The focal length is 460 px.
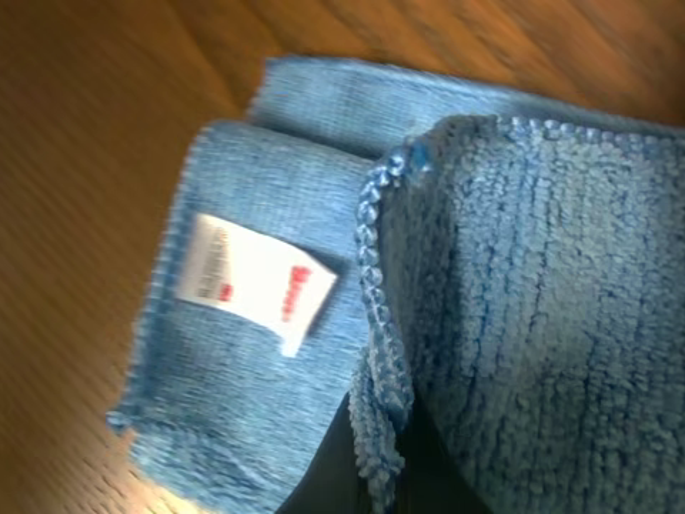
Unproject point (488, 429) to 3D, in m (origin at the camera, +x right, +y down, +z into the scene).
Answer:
(0.036, 0.042, 0.110)

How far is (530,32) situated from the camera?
0.11m

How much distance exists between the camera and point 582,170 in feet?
0.36

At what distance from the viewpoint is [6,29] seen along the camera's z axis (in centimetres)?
14.1

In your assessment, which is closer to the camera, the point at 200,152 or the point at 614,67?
the point at 614,67

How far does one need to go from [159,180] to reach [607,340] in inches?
4.95

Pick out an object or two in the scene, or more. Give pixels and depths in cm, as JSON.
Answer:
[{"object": "white tag", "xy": [251, 280], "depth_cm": 12.3}]

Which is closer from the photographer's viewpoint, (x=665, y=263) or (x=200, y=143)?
(x=665, y=263)

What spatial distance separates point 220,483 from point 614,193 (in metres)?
0.12

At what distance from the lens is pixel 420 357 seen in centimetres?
11.2

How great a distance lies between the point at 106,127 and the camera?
0.444 ft

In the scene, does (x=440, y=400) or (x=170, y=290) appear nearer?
(x=440, y=400)

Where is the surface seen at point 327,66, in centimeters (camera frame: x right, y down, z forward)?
(-0.4, -5.0, 12.2)

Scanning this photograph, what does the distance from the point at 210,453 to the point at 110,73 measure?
0.11 m

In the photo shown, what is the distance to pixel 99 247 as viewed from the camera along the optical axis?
0.14m

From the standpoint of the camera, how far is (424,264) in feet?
0.38

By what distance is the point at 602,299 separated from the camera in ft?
0.36
